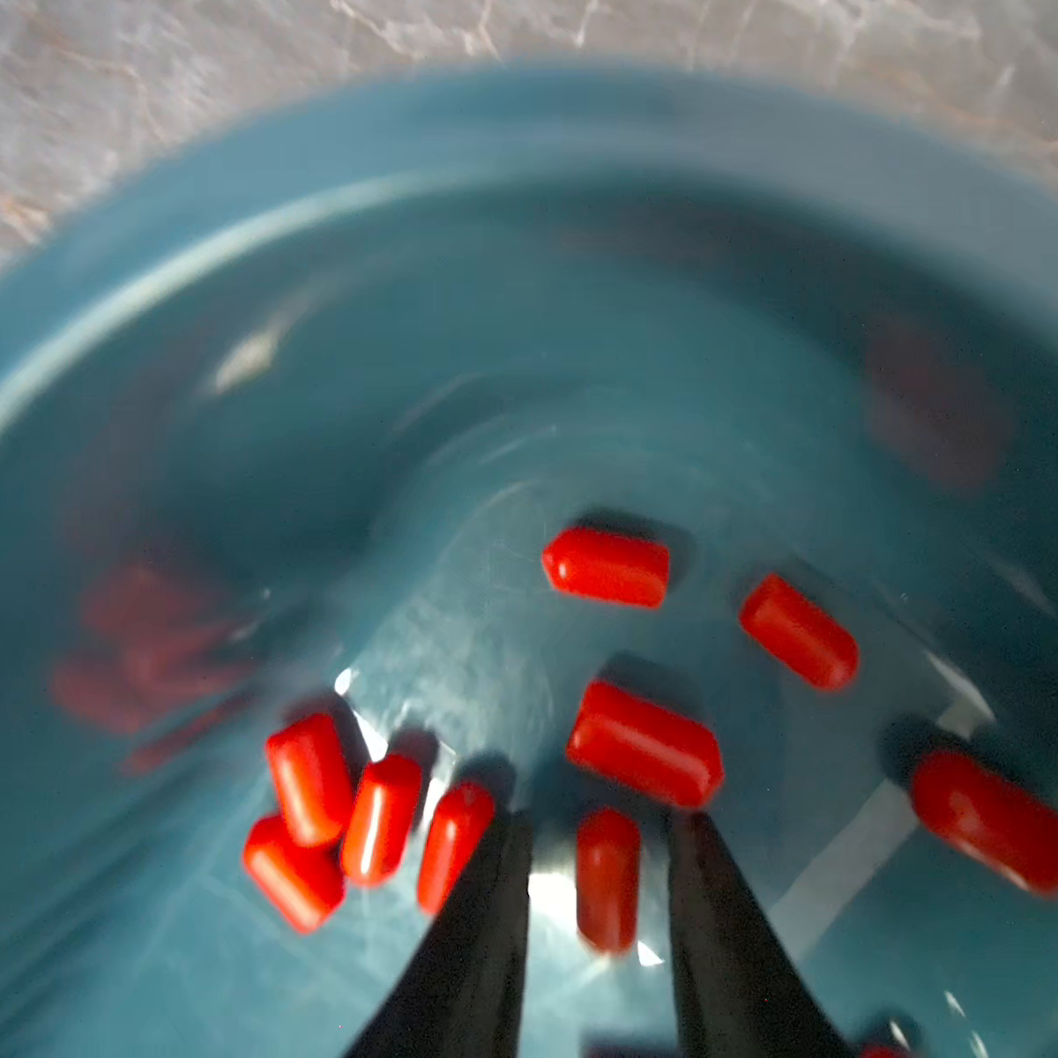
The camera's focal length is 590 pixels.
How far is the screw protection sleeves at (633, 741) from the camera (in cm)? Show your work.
Real size ≈ 2.4 cm
Edges: (576, 716), (722, 781)
Size in pixels = √((722 − 576)² + (781 − 716)²) = 160 px
Depth = focal length × real size / size in pixels = 590 × 2.4 / 160 = 8.8 cm
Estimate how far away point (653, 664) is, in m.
0.095
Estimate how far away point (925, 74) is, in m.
0.086
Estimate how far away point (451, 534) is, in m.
0.095
